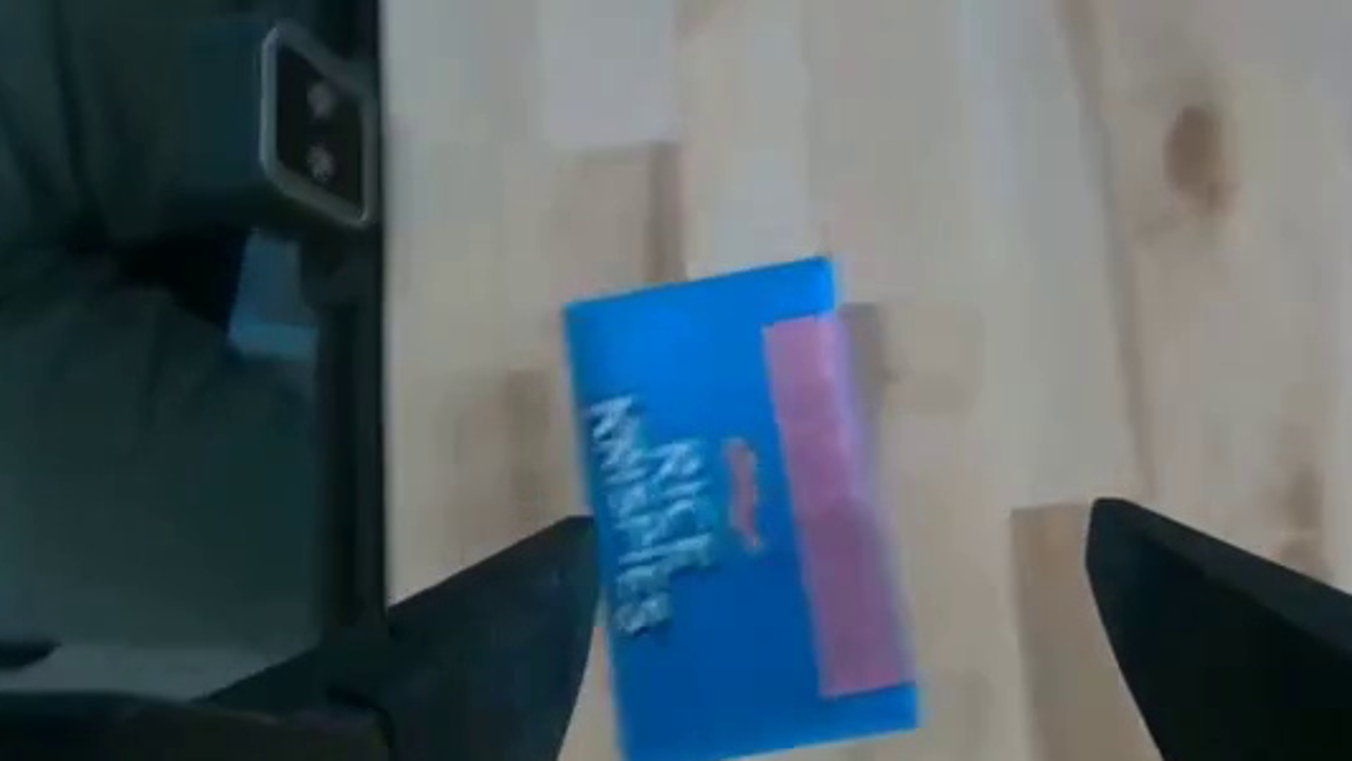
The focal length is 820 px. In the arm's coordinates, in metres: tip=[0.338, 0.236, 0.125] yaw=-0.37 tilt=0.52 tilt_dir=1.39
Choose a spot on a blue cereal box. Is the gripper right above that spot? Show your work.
Blue cereal box: pixel (741, 508)
Spot straight below the gripper: (846, 532)
Offset right in the picture ≈ -0.015 m
Offset up in the picture ≈ 0.003 m
Picture right, in the arm's axes = (cos(yaw), sin(yaw)) = (cos(-0.37), sin(-0.37)) = (0.932, -0.362)
Picture up, in the arm's axes = (-sin(yaw), cos(yaw)) = (0.362, 0.932)
Move = offset right × picture right + offset up × picture up = -0.015 × (0.932, -0.362) + 0.003 × (0.362, 0.932) = (-0.013, 0.008) m
New position = tip + move = (0.338, 0.236) + (-0.013, 0.008) = (0.325, 0.244) m
Distance to move = √((-0.013)² + 0.008²) = 0.015 m
Lined up (within 0.02 m)? 0.015 < 0.02, so yes
